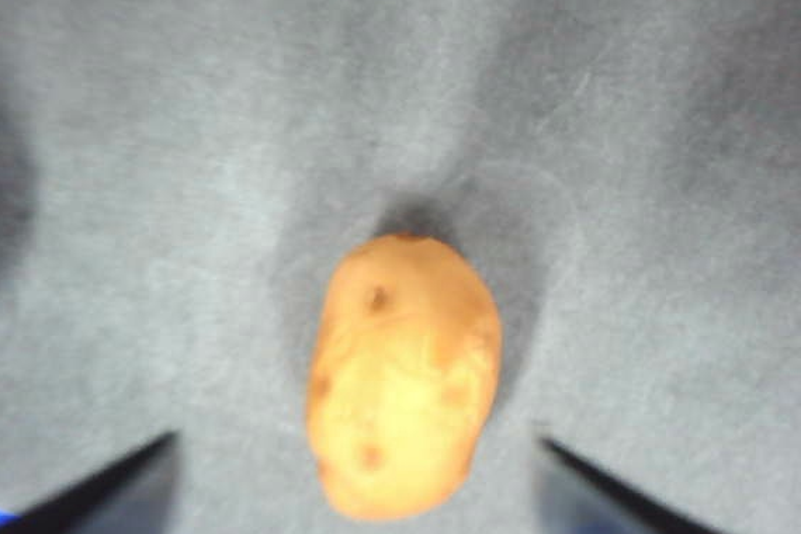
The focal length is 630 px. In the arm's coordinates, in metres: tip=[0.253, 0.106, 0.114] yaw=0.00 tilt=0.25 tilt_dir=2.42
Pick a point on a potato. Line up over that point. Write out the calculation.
Potato: at (405, 366)
Going straight down, the gripper lands at: (396, 375)
Error right in the image ~ 0.003 m
Error up in the image ~ 0.003 m
Image right, in the arm's axes = (cos(yaw), sin(yaw)) = (cos(0.00), sin(0.00)) = (1.000, 0.000)
Image up, in the arm's axes = (-sin(yaw), cos(yaw)) = (0.000, 1.000)
Move = error right * image right + error up * image up = 0.003 * (1.000, 0.000) + 0.003 * (0.000, 1.000) = (0.003, 0.003) m
Target = tip + move = (0.253, 0.106) + (0.003, 0.003) = (0.256, 0.109) m
Length of the move = sqrt(0.003**2 + 0.003**2) = 0.004 m
Lined up before moving (within 0.02 m)? 0.004 < 0.02, so yes
